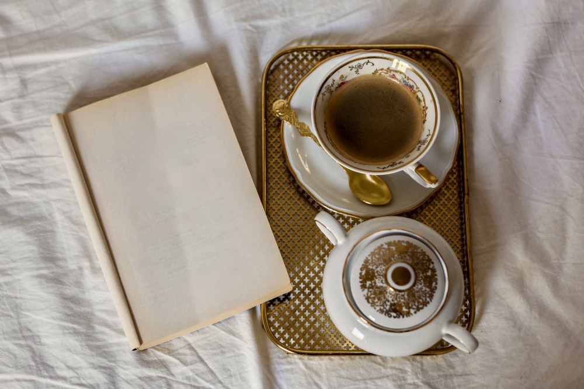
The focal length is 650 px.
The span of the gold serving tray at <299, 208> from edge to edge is 189 millimeters.
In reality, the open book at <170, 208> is 151 millimeters wide.
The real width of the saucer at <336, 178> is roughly 146 millimeters.
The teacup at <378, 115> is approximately 106 millimeters in width.
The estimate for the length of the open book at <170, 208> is 217 millimeters.
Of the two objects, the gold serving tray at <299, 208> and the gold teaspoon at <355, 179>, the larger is the gold serving tray.
